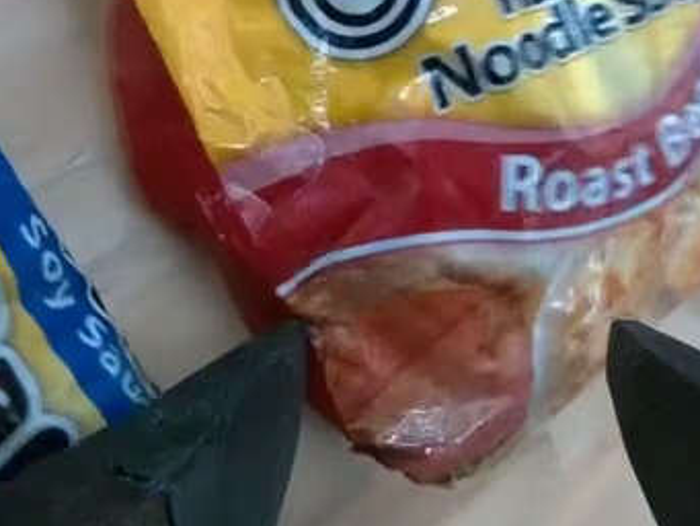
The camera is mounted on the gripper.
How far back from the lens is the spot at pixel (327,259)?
100 millimetres
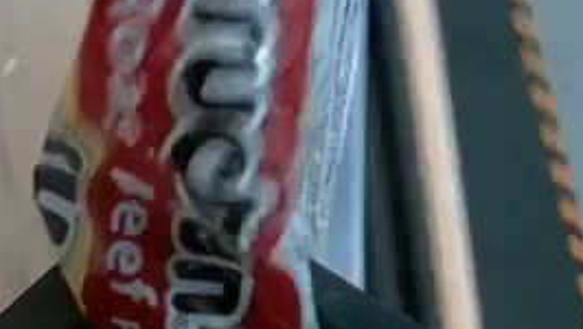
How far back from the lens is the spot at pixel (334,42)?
75 millimetres
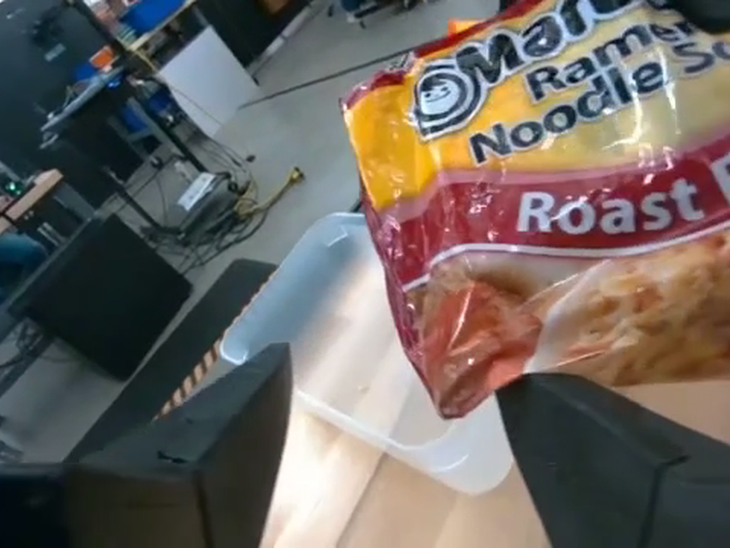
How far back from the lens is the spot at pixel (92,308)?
2175 millimetres
